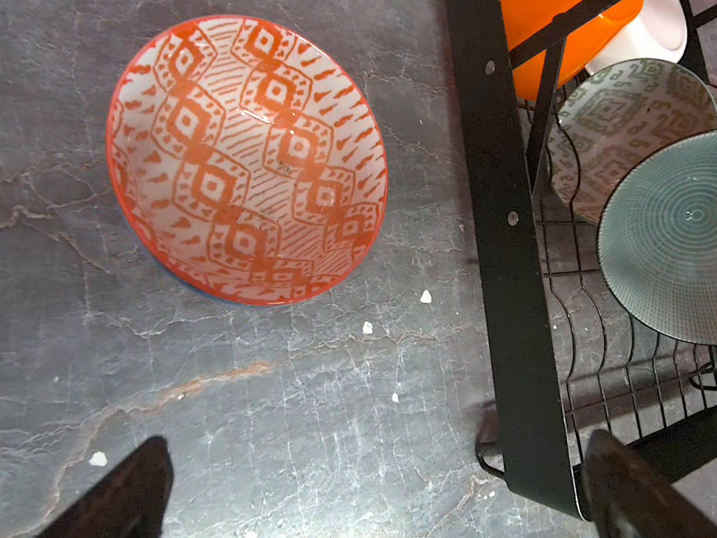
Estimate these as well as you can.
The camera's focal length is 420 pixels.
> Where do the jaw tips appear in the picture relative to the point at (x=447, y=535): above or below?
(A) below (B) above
B
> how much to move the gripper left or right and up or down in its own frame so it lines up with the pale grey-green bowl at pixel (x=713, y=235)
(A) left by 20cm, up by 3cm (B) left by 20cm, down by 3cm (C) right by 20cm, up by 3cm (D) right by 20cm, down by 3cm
D
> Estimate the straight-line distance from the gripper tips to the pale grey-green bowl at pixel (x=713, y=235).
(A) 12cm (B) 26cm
B
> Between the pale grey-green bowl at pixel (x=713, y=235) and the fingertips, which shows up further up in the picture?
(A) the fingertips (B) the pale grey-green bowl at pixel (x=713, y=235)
B
